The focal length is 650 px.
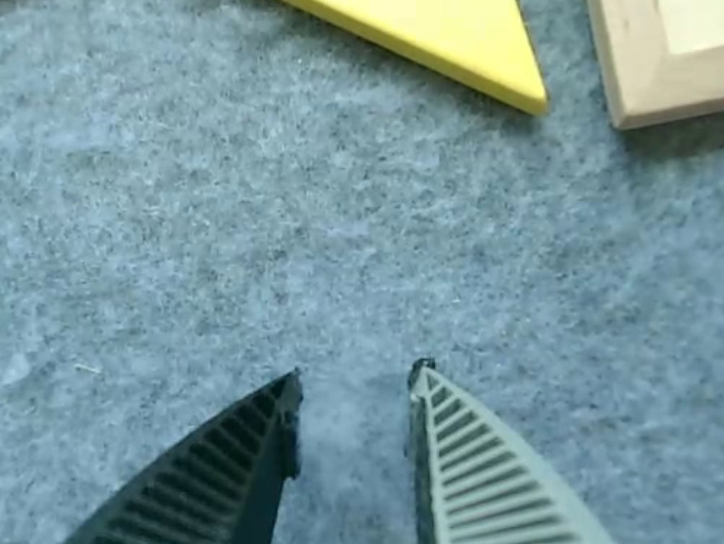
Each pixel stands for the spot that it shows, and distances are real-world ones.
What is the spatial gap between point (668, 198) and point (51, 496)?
0.14 metres

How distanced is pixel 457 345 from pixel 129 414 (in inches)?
2.81

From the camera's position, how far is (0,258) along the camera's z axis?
14.5 cm

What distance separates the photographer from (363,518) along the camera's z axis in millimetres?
130

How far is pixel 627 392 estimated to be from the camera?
0.13m

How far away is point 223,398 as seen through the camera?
5.33 inches

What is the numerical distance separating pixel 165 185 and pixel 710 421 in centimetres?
11.7

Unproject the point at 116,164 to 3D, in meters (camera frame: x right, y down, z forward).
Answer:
(-0.054, -0.024, 0.142)

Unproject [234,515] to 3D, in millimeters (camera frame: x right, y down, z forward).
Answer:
(-18, 34, 90)

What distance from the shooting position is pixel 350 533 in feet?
0.43

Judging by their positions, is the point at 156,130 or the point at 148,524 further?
the point at 156,130

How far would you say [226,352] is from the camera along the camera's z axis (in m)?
0.14

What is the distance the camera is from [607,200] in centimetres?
12.9

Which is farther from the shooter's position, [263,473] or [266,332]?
[266,332]

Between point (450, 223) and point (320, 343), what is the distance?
36 mm

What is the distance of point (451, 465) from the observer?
9.8 cm

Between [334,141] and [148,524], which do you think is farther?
[334,141]

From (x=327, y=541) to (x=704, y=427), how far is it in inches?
2.95

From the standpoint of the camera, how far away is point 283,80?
13.9 centimetres

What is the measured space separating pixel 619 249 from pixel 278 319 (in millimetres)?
68

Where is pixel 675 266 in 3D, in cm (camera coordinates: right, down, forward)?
(5.8, -0.1, 12.6)
